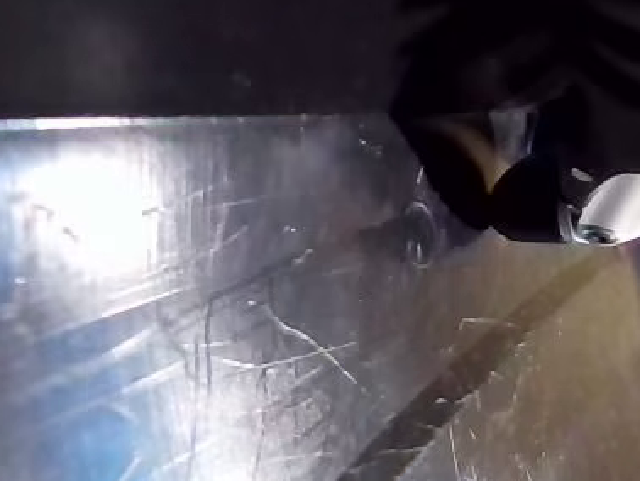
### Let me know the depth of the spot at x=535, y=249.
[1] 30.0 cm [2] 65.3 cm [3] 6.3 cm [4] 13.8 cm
[4] 13.8 cm

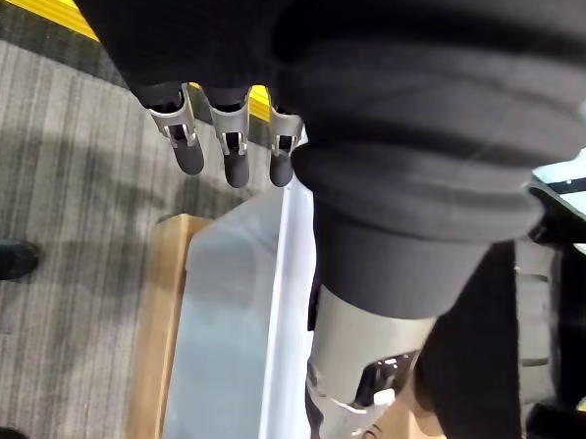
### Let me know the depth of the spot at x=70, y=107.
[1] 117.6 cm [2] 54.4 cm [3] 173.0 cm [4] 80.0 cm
[2] 54.4 cm

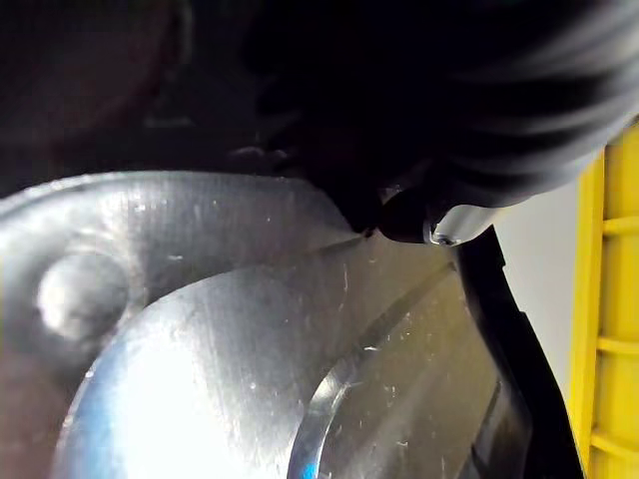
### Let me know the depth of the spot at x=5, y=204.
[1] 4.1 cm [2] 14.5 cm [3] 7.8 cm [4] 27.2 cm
[3] 7.8 cm

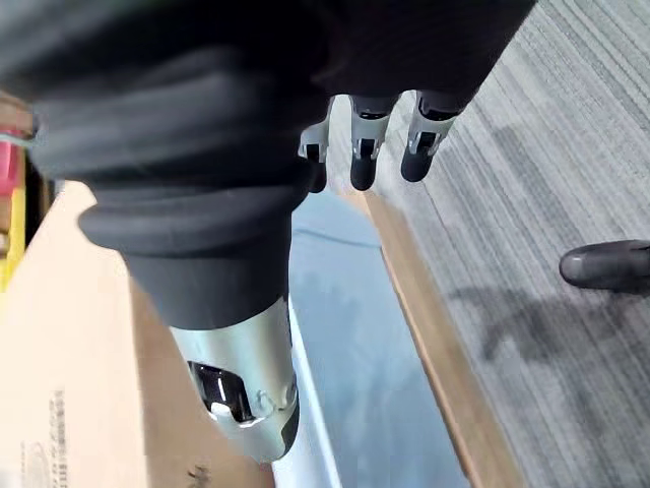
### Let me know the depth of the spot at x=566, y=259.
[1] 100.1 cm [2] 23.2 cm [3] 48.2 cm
[3] 48.2 cm

